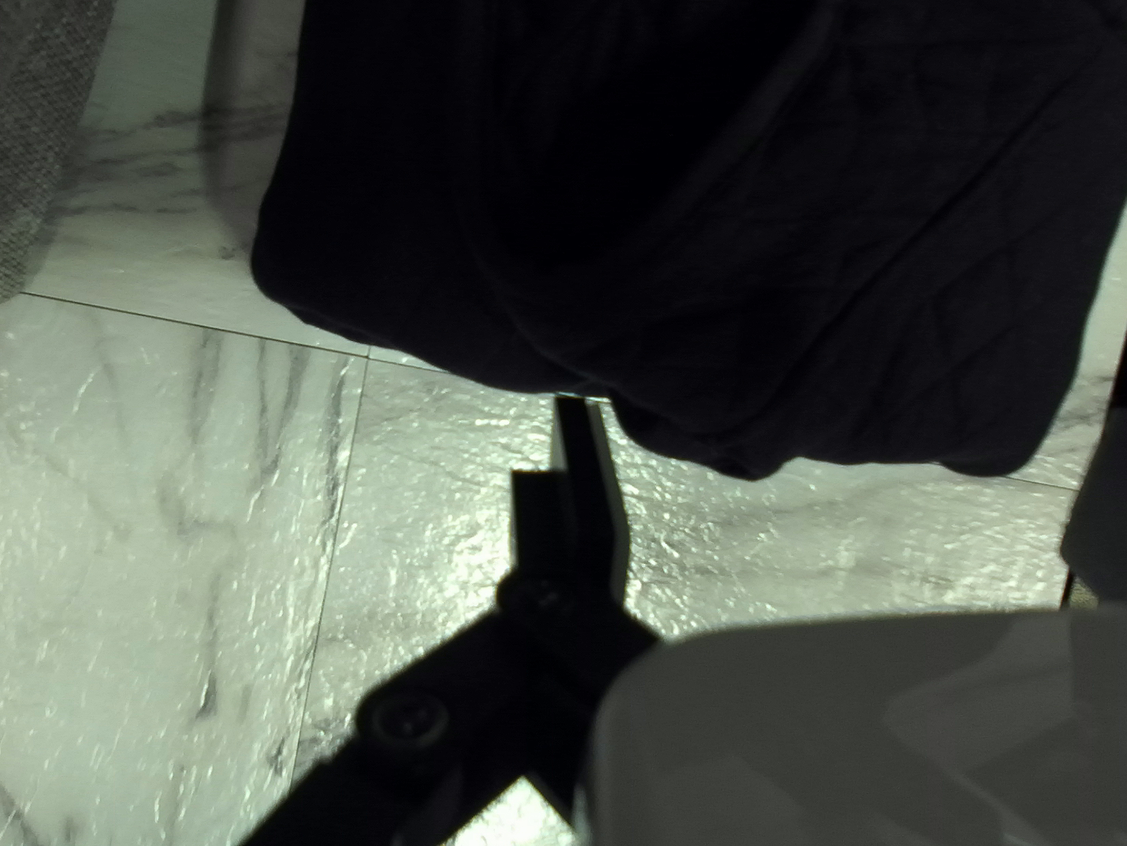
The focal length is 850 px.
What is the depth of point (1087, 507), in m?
0.143
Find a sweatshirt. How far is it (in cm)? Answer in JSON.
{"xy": [727, 231], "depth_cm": 17.8}
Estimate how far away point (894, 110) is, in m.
0.185
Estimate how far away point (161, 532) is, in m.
0.245
